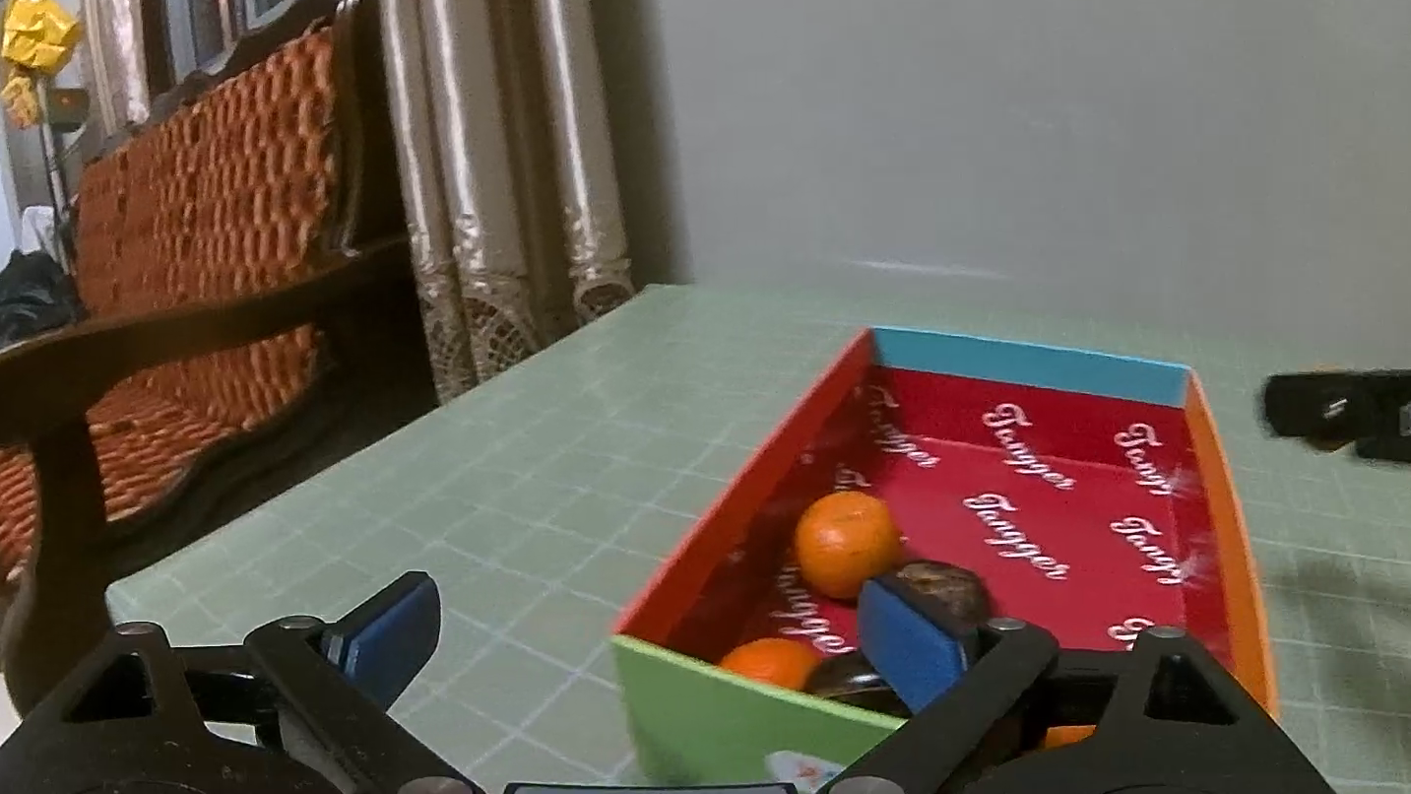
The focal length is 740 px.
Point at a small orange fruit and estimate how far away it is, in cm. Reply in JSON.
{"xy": [846, 536], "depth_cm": 24.9}
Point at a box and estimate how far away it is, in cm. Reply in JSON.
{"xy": [1064, 474], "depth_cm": 31.6}
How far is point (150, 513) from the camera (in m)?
0.603
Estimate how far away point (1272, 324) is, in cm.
43.4
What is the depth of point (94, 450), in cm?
52.4
